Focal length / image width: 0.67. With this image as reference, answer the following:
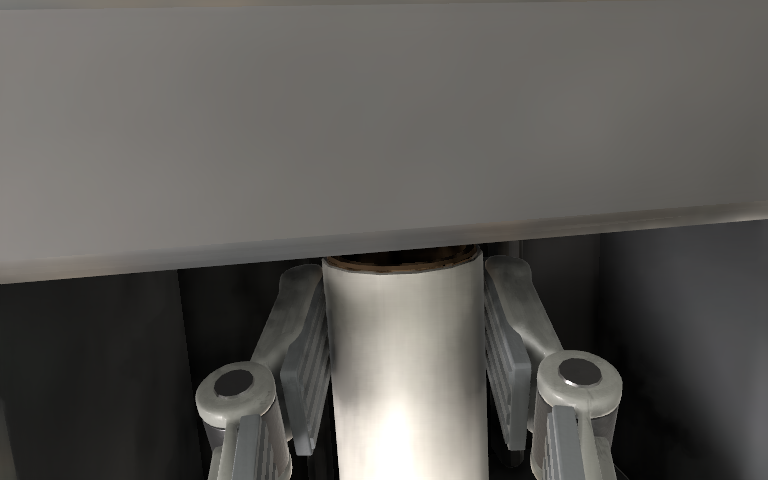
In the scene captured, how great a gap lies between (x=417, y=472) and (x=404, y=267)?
0.05 meters

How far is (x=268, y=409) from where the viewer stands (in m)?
0.10

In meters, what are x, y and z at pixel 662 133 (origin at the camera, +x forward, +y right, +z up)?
(0.083, 0.044, 0.017)

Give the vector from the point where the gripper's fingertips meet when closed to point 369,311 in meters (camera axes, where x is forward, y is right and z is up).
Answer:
(-0.019, -0.009, 0.007)

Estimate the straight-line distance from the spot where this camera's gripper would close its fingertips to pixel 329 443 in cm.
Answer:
9.4

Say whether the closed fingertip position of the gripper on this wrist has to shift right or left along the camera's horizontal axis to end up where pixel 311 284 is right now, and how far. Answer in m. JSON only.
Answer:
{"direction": "left", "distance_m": 0.024}

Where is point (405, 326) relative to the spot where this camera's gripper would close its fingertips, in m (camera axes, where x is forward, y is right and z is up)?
(-0.020, -0.001, 0.004)

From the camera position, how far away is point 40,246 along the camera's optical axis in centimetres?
7.1

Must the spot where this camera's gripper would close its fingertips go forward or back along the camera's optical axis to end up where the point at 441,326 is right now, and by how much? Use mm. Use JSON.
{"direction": "back", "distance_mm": 19}

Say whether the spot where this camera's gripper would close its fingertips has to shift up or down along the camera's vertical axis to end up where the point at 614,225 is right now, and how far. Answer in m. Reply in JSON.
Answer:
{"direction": "up", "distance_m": 0.025}

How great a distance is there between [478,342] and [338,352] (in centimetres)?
3.4

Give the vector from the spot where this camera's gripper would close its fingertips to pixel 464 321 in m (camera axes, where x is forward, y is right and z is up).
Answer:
(-0.014, 0.013, 0.004)

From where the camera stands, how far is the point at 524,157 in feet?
0.26

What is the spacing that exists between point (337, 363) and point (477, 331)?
35 millimetres

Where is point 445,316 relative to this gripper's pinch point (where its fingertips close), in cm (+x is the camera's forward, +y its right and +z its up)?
(-1.9, 0.8, 0.6)

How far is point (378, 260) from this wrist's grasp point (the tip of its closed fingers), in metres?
0.03

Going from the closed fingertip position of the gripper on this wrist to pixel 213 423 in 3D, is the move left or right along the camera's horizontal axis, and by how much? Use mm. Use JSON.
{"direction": "left", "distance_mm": 37}

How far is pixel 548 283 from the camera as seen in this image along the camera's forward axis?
225 mm

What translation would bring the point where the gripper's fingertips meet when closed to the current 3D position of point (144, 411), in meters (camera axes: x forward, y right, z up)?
(0.006, -0.070, -0.024)

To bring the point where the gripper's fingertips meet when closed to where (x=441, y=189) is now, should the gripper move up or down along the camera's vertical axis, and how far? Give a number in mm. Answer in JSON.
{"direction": "up", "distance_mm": 30}
